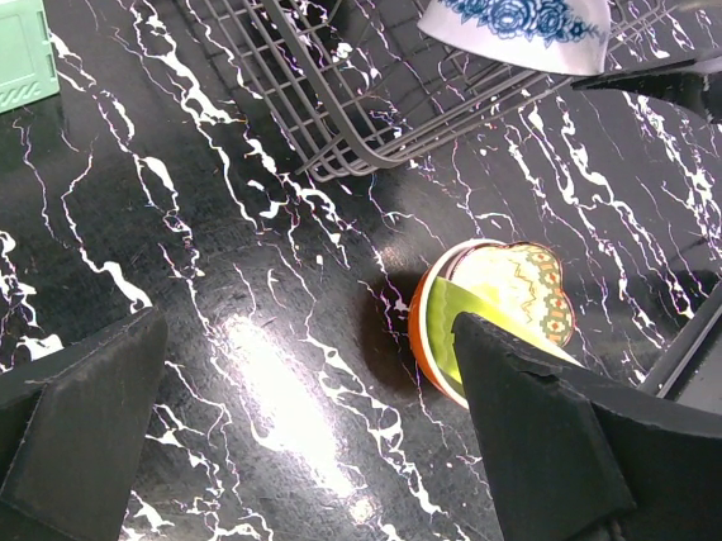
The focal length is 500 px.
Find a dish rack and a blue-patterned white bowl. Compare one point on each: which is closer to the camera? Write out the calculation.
Dish rack: pixel (365, 94), depth ≈ 39.3 cm
Blue-patterned white bowl: pixel (528, 9), depth ≈ 25.9 cm
Comparison: 25.9 < 39.3
Closer to the camera: blue-patterned white bowl
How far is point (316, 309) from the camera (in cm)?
34.0
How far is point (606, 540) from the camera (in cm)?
7.6
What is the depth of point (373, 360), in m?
0.349
